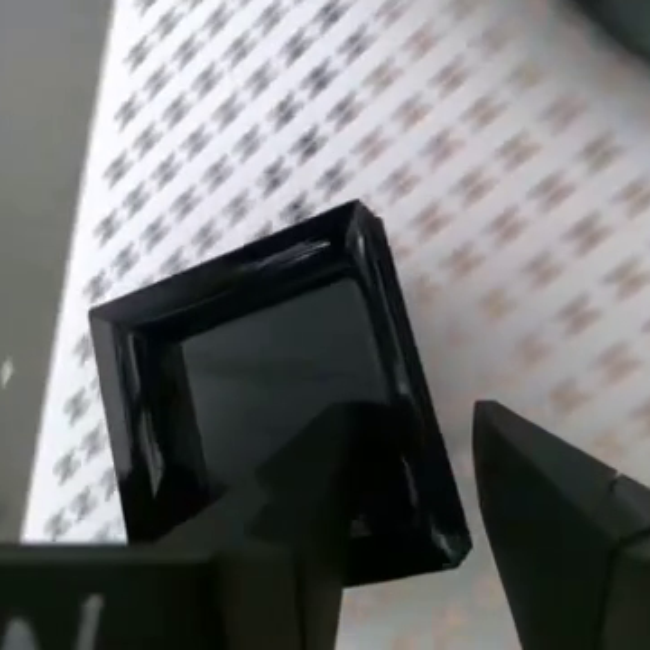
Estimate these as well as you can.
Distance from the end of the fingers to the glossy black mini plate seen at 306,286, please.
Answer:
About 3.6 centimeters
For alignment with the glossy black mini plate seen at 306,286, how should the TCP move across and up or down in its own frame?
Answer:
2.2 centimeters left, 2.4 centimeters up
